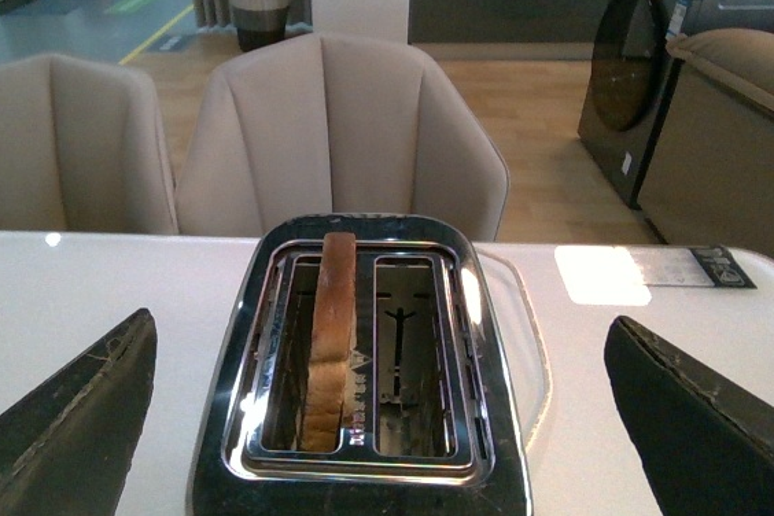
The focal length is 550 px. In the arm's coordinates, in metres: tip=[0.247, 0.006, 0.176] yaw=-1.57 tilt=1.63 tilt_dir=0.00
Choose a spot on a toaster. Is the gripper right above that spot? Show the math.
Toaster: at (362, 483)
Going straight down, the gripper lands: below the image
Error right in the image ~ -0.001 m
Error up in the image ~ 0.074 m
Image right, in the arm's axes = (cos(yaw), sin(yaw)) = (cos(-1.57), sin(-1.57)) = (0.001, -1.000)
Image up, in the arm's axes = (-sin(yaw), cos(yaw)) = (1.000, 0.001)
Move = error right * image right + error up * image up = -0.001 * (0.001, -1.000) + 0.074 * (1.000, 0.001) = (0.074, 0.001) m
Goal = tip + move = (0.247, 0.006) + (0.074, 0.001) = (0.321, 0.007) m
Length of the move = sqrt(0.074**2 + 0.001**2) = 0.074 m
Lined up (within 0.02 m)? 0.074 >= 0.02, so no
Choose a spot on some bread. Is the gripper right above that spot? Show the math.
Bread: at (332, 334)
Going straight down, the gripper lands: below the image
Error right in the image ~ -0.013 m
Error up in the image ~ 0.132 m
Image right, in the arm's axes = (cos(yaw), sin(yaw)) = (cos(-1.57), sin(-1.57)) = (0.001, -1.000)
Image up, in the arm's axes = (-sin(yaw), cos(yaw)) = (1.000, 0.001)
Move = error right * image right + error up * image up = -0.013 * (0.001, -1.000) + 0.132 * (1.000, 0.001) = (0.132, 0.013) m
Goal = tip + move = (0.247, 0.006) + (0.132, 0.013) = (0.379, 0.019) m
Length of the move = sqrt(0.132**2 + 0.013**2) = 0.133 m
Lined up (within 0.02 m)? 0.133 >= 0.02, so no
